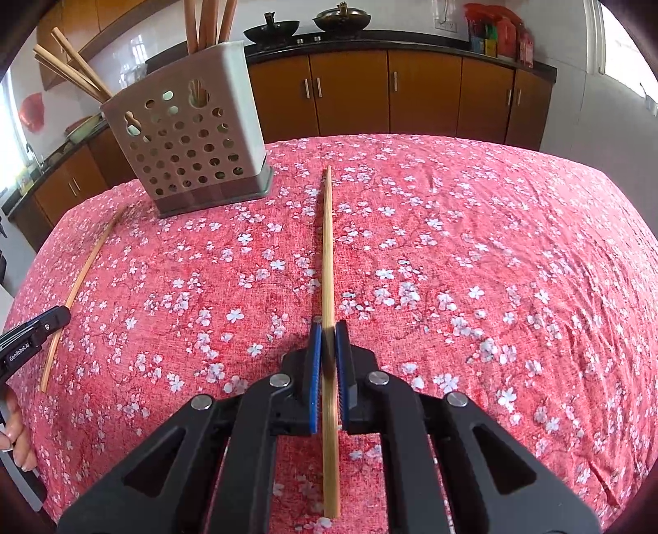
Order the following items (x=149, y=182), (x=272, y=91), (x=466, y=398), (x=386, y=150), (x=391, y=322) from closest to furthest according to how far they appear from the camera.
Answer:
(x=466, y=398) < (x=391, y=322) < (x=149, y=182) < (x=386, y=150) < (x=272, y=91)

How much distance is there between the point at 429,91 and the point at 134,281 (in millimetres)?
1458

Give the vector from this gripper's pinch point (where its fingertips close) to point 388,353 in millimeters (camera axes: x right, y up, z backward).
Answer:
(29, -8, 7)

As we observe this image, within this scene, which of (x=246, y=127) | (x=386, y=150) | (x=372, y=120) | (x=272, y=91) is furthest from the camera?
(x=372, y=120)

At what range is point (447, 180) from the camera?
8.71 inches

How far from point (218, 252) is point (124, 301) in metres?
0.10

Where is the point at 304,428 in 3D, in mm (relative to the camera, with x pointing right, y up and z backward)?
(-7, -46, -61)

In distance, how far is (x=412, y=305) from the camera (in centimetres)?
13.9

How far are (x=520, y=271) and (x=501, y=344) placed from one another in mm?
65

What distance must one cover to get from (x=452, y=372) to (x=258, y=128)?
24.3cm

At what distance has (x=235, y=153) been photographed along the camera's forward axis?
0.19m

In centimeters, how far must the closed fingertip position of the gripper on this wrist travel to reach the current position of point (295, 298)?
3.5

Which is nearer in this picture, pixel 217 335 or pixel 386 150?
pixel 217 335

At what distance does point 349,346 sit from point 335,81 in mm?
1313

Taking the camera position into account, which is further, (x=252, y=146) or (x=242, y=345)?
(x=252, y=146)

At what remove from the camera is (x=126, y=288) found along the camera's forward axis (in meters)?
0.17

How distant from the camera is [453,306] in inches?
5.30

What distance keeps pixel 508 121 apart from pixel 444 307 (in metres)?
1.71

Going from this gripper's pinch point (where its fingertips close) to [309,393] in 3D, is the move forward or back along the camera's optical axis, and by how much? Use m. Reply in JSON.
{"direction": "back", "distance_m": 0.059}

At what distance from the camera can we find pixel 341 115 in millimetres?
1159

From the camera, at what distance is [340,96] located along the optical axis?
1074 millimetres

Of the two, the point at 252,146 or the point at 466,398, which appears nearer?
the point at 466,398

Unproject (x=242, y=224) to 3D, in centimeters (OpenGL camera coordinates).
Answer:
(-7.3, 3.6, -20.3)

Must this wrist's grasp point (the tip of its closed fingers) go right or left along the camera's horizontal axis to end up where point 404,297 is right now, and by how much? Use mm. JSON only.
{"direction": "right", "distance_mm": 43}

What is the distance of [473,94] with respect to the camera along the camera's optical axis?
1.00 meters

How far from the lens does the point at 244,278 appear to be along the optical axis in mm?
164

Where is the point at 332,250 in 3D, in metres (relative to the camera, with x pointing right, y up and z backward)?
(0.002, 0.011, -0.169)
